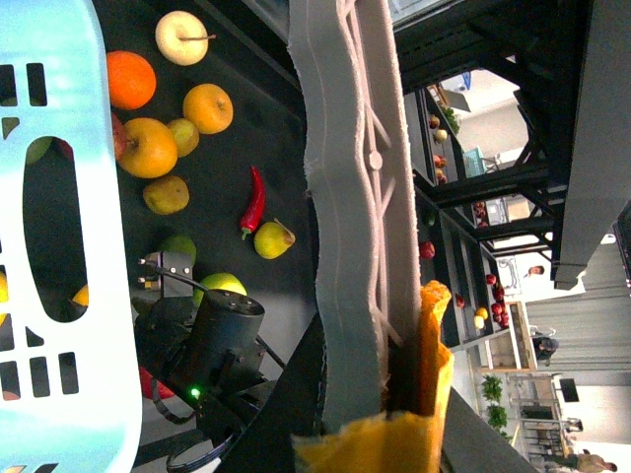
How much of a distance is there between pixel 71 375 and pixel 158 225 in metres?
0.364

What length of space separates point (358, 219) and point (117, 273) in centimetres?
20.3

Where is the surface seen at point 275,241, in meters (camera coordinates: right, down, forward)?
(-0.073, 0.003, 0.732)

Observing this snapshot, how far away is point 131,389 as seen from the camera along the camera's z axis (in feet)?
0.751

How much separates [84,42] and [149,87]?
34.4 centimetres

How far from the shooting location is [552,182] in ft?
2.091

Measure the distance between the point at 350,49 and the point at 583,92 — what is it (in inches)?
15.32

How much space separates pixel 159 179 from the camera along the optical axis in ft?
1.861

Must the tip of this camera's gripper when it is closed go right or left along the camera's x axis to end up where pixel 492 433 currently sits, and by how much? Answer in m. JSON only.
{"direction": "right", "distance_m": 0.020}

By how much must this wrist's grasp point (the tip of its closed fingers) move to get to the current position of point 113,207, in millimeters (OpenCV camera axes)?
(-125, -40, 124)

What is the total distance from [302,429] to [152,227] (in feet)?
1.819

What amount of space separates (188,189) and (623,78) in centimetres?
56.0

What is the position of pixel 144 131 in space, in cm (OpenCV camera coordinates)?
(-22.5, -14.4, 51.8)

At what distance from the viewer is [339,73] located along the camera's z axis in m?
0.070

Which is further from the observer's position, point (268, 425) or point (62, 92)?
point (62, 92)

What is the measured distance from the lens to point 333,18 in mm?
70

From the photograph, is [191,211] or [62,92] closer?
[62,92]

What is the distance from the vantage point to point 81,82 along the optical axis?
0.735 ft

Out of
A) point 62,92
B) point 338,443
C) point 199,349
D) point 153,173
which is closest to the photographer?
point 338,443

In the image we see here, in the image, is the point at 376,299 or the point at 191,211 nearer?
the point at 376,299

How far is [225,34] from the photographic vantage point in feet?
2.337

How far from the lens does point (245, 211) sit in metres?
0.745

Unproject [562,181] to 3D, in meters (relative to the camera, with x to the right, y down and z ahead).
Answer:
(0.388, -0.091, 0.610)

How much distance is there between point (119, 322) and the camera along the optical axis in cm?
22.8

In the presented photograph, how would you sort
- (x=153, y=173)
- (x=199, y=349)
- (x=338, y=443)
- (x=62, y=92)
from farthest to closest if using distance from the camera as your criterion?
1. (x=153, y=173)
2. (x=199, y=349)
3. (x=62, y=92)
4. (x=338, y=443)

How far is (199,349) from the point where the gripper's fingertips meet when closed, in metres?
0.265

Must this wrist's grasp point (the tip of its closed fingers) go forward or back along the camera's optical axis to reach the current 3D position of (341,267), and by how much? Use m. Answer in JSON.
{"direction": "back", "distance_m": 0.033}
